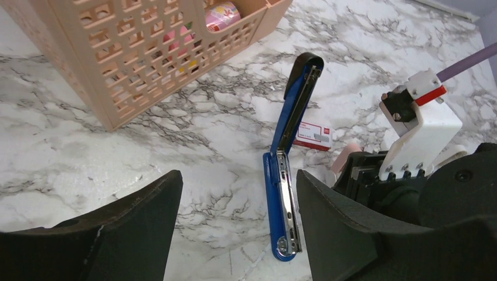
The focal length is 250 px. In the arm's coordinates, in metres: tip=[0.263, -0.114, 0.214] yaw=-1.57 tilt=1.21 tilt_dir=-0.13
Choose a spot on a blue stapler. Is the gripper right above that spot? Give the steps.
Blue stapler: at (309, 64)
Spot straight below the gripper: (191, 203)
Offset right in the image: about 0.101 m
Offset up in the image: about 0.142 m
Image right, in the arm's axes = (cos(yaw), sin(yaw)) = (cos(-1.57), sin(-1.57)) = (0.001, -1.000)
Image up, in the arm's axes = (-sin(yaw), cos(yaw)) = (1.000, 0.001)
Move = offset right * image right + offset up * image up = 0.101 * (0.001, -1.000) + 0.142 * (1.000, 0.001) = (0.142, -0.101) m
New position = tip + move = (0.263, -0.114) + (0.142, -0.101) = (0.405, -0.215) m
Distance to move = sqrt(0.142^2 + (-0.101)^2) = 0.174 m
Lined up (within 0.02 m)? 0.174 >= 0.02, so no
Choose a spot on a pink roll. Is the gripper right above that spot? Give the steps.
Pink roll: at (223, 16)
Spot straight below the gripper: (191, 203)
Offset right in the image: about 0.019 m
Offset up in the image: about 0.257 m
Image right, in the arm's axes = (cos(yaw), sin(yaw)) = (cos(-1.57), sin(-1.57)) = (0.001, -1.000)
Image up, in the arm's axes = (-sin(yaw), cos(yaw)) = (1.000, 0.001)
Move = offset right * image right + offset up * image up = 0.019 * (0.001, -1.000) + 0.257 * (1.000, 0.001) = (0.257, -0.019) m
New position = tip + move = (0.263, -0.114) + (0.257, -0.019) = (0.520, -0.133) m
Distance to move = sqrt(0.257^2 + (-0.019)^2) = 0.258 m
Lined up (within 0.02 m)? 0.258 >= 0.02, so no
